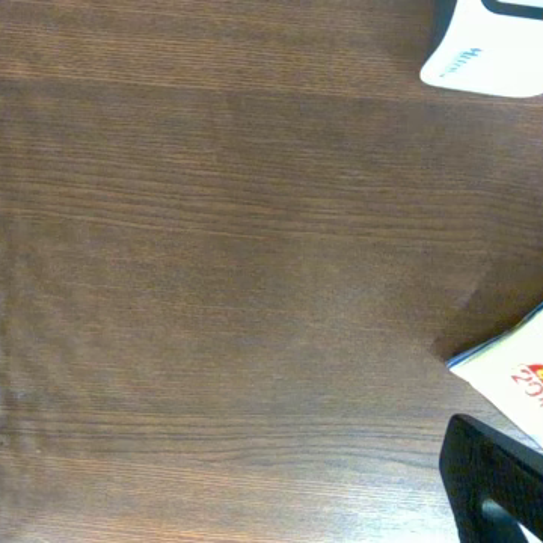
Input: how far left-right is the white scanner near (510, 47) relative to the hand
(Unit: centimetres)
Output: 18.6 cm to the right
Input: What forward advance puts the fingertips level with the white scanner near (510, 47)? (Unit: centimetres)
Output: 25.7 cm
